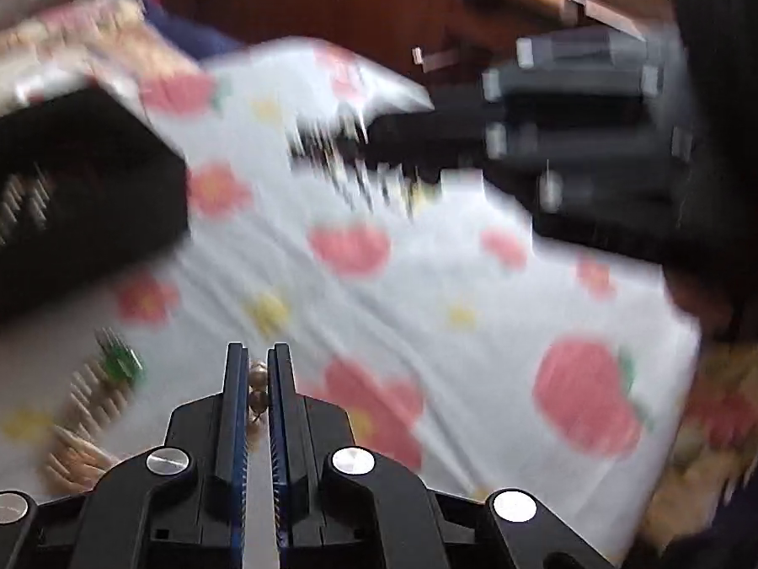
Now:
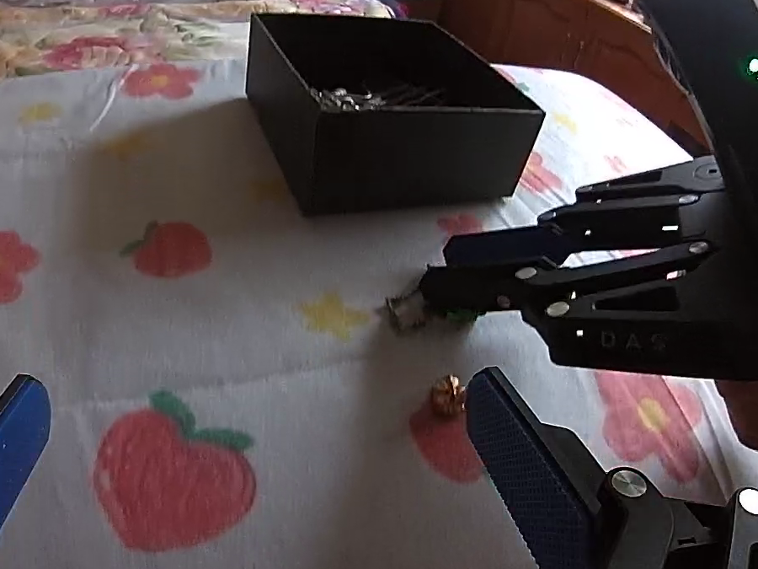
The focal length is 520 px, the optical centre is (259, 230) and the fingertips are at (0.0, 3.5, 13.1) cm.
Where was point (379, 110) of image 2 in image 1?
[29, 218]
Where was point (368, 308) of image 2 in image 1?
[53, 408]
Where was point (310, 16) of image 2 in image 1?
out of view
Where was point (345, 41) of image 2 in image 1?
[13, 137]
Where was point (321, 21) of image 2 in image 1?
out of view
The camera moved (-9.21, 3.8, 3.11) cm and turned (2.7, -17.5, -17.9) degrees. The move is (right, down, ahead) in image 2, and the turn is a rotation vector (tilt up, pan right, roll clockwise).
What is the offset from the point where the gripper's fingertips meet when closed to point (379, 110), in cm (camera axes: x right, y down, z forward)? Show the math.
In image 1: (29, 218)
Lens distortion: too large to triangulate
Depth ≈ 20.8 cm
Right of the camera ≈ 5.0 cm
Down from the camera ≈ -5.0 cm
From the fingertips = (right, down, depth) − fingertips = (5.0, -5.0, 20.8) − (0.0, 3.5, 13.1) = (5.0, -8.5, 7.7) cm
Would the fingertips close on that exact spot? no
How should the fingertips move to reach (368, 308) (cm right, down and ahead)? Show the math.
In image 1: (53, 408)
Lens distortion: too large to triangulate
Depth ≈ 20.3 cm
Right of the camera ≈ 4.4 cm
Down from the camera ≈ 3.1 cm
From the fingertips = (right, down, depth) − fingertips = (4.4, 3.1, 20.3) − (0.0, 3.5, 13.1) = (4.4, -0.4, 7.2) cm
Would the fingertips close on that exact spot? no
